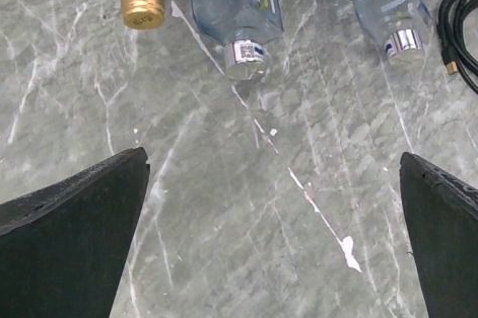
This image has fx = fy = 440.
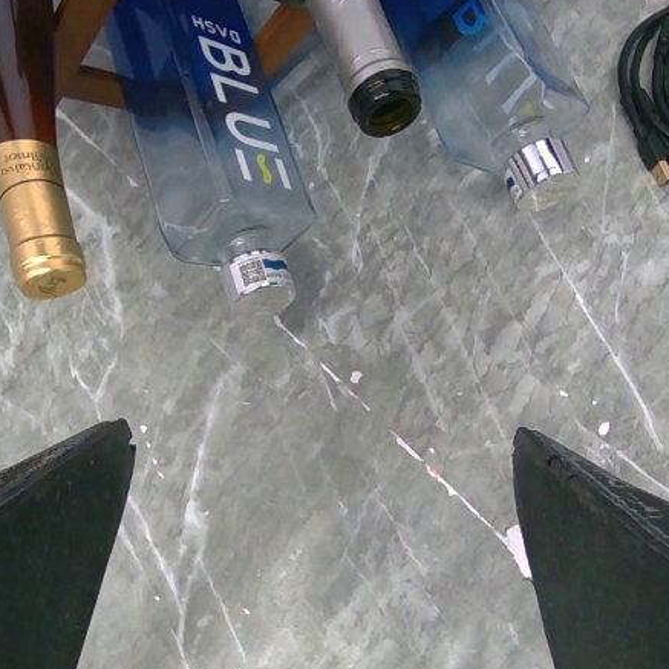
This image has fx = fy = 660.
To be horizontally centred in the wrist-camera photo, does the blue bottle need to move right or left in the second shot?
Right
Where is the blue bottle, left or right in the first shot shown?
Right
